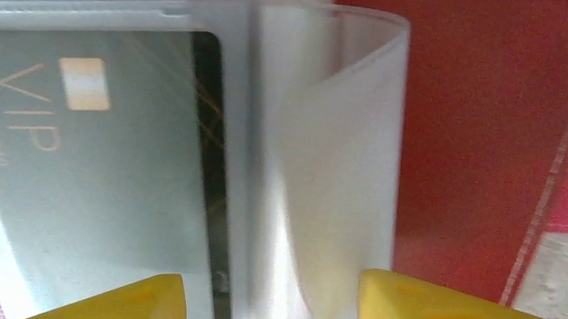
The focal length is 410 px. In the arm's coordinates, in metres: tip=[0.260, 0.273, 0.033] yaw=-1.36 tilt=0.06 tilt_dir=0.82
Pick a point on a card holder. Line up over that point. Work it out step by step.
Card holder: pixel (463, 116)
Where the gripper would land: (272, 260)
Gap right in the image ≈ 0.044 m
Gap up in the image ≈ 0.035 m
Image right, in the arm's axes = (cos(yaw), sin(yaw)) = (cos(-1.36), sin(-1.36)) = (0.209, -0.978)
Image up, in the arm's axes = (-sin(yaw), cos(yaw)) = (0.978, 0.209)
Move = gap right × image right + gap up × image up = 0.044 × (0.209, -0.978) + 0.035 × (0.978, 0.209) = (0.043, -0.036) m
Goal = tip + move = (0.260, 0.273) + (0.043, -0.036) = (0.303, 0.237) m
Distance to move = √(0.043² + (-0.036)²) = 0.056 m
Lined up before the move (within 0.02 m)? 0.056 ≥ 0.02, so no
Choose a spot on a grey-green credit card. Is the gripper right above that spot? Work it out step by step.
Grey-green credit card: pixel (89, 189)
Where the gripper would land: (272, 260)
Gap right in the image ≈ -0.042 m
Gap up in the image ≈ 0.022 m
Image right, in the arm's axes = (cos(yaw), sin(yaw)) = (cos(-1.36), sin(-1.36)) = (0.209, -0.978)
Image up, in the arm's axes = (-sin(yaw), cos(yaw)) = (0.978, 0.209)
Move = gap right × image right + gap up × image up = -0.042 × (0.209, -0.978) + 0.022 × (0.978, 0.209) = (0.013, 0.046) m
Goal = tip + move = (0.260, 0.273) + (0.013, 0.046) = (0.273, 0.319) m
Distance to move = √(0.013² + 0.046²) = 0.048 m
Lined up (within 0.02 m)? 0.048 ≥ 0.02, so no
